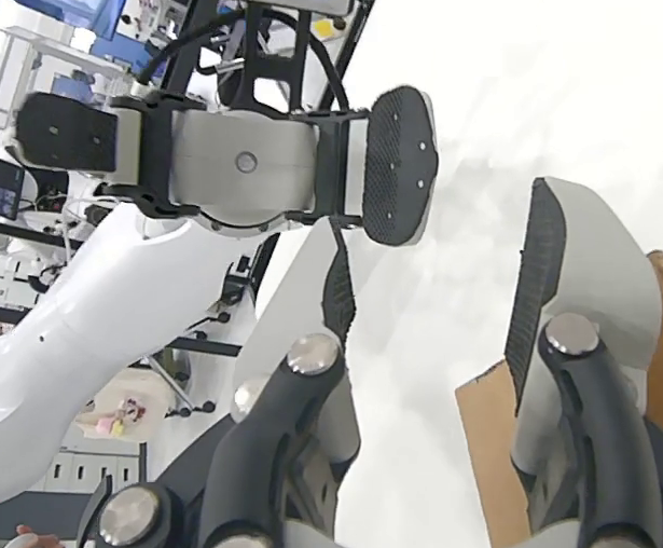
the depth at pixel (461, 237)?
321 mm
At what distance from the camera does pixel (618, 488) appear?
62 mm
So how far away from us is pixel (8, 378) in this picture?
464 mm
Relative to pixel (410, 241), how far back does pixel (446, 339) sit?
125 mm
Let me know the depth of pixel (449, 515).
290 mm
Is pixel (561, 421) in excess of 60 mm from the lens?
yes
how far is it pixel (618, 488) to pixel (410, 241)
136 mm
